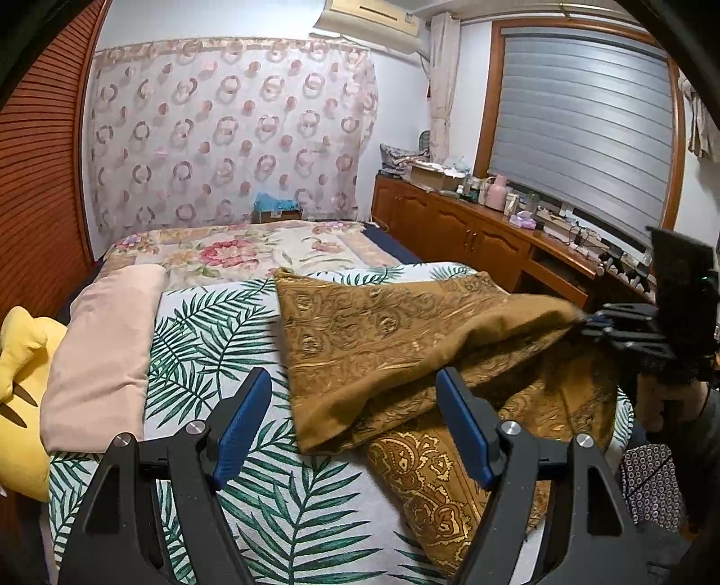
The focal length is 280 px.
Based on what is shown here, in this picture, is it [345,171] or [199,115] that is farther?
[345,171]

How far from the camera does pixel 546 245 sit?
1.129m

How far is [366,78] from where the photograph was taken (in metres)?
1.682

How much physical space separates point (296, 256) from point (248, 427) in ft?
3.483

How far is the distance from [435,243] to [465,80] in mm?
1451

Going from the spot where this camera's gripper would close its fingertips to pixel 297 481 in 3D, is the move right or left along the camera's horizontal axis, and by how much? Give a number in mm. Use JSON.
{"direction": "left", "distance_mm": 38}

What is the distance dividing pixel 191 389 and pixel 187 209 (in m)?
1.933

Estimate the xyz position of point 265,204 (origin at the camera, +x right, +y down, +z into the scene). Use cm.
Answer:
(-62.2, -70.4, 184.3)

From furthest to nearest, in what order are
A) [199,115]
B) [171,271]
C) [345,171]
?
[345,171] > [199,115] > [171,271]

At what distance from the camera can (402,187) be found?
1.985m

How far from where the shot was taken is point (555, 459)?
0.056m

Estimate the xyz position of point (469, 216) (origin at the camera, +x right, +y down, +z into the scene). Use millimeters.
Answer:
(692, -515, 1499)

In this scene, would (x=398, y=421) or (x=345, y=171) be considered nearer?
(x=398, y=421)

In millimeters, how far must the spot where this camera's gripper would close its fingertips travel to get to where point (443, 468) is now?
88

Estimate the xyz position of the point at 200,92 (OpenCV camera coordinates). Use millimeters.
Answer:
(-1020, -1416, 1260)

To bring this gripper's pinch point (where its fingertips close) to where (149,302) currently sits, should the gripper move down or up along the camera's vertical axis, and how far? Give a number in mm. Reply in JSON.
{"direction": "up", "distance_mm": 36}

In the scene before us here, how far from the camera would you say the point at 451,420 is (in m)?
0.092

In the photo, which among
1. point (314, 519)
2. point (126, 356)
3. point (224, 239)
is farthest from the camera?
point (224, 239)

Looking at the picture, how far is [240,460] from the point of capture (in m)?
0.074

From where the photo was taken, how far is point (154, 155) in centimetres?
133.5

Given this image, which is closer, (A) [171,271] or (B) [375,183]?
(A) [171,271]

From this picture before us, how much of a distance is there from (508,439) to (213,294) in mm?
352

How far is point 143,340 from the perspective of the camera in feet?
0.686

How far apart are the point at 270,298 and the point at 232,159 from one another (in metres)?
1.804

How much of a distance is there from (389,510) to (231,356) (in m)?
0.195

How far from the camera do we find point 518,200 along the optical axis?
1449mm

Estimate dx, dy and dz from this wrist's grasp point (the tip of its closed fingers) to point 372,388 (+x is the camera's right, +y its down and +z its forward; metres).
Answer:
(0.013, 0.020, 0.044)
